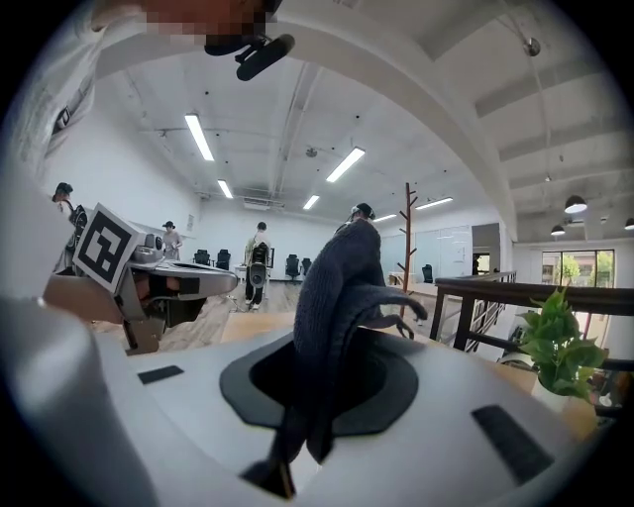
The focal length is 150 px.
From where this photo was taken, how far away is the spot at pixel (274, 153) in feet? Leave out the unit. 10.2
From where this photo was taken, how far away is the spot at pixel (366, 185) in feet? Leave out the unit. 15.3
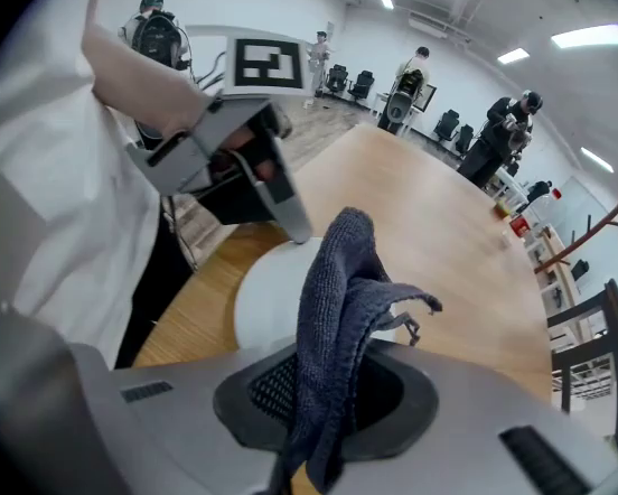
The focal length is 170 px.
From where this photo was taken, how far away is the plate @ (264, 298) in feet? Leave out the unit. 0.5
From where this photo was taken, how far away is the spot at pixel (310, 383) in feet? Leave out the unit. 0.2
